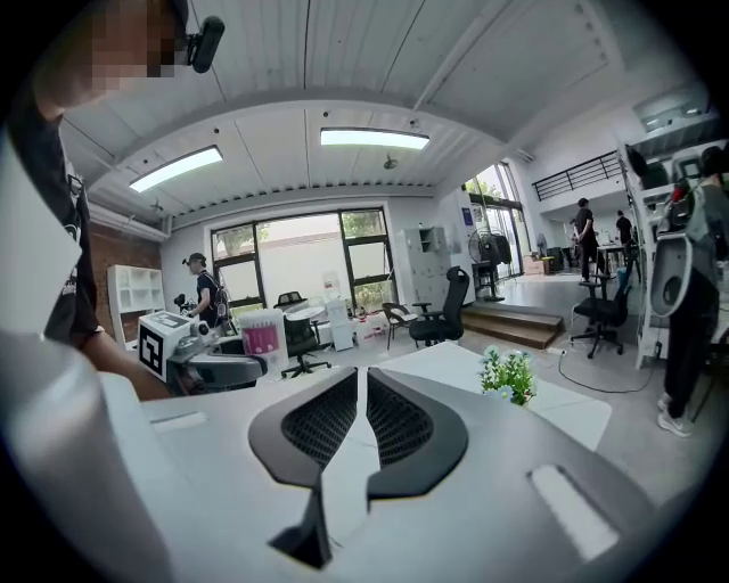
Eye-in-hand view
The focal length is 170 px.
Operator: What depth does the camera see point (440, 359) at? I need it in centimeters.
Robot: 64.0
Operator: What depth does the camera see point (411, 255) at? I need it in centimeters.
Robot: 287.7
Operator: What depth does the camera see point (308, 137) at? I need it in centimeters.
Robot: 160.2
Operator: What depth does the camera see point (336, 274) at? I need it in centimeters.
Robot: 285.6
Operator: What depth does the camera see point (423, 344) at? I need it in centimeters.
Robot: 239.2
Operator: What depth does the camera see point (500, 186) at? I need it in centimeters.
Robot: 464.0
